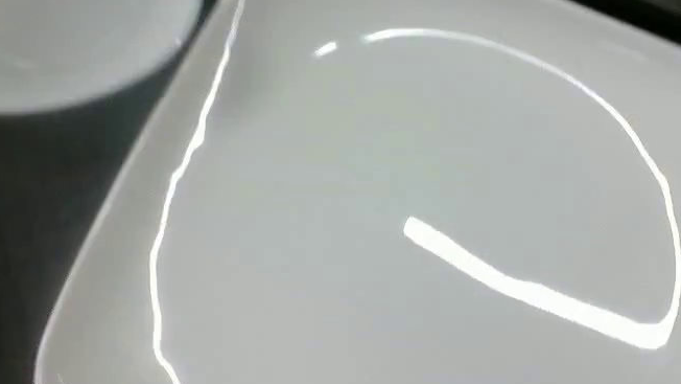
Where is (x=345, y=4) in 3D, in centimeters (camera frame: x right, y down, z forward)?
(0.2, -7.6, 38.7)

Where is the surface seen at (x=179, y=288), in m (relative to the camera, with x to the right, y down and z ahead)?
(-0.061, 0.037, 0.364)

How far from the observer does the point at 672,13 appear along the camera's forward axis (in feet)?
1.26

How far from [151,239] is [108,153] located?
40mm

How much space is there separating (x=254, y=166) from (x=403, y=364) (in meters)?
0.10

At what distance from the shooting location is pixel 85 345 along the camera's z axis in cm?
35.3

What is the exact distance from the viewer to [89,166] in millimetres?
378

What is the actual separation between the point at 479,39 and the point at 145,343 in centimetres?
17.7

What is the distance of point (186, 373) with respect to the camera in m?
0.36

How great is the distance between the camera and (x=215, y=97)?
1.249 feet

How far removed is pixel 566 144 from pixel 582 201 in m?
0.02

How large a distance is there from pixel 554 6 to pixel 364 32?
7.7cm

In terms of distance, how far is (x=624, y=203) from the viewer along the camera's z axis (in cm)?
36.7

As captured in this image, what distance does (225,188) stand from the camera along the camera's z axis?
37.3 cm

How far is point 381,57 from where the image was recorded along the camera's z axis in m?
0.38

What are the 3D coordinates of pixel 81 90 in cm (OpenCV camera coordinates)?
(-9.7, -3.8, 36.3)

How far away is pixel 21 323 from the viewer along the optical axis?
36.5 cm

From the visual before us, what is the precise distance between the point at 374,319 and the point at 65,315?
0.11 m
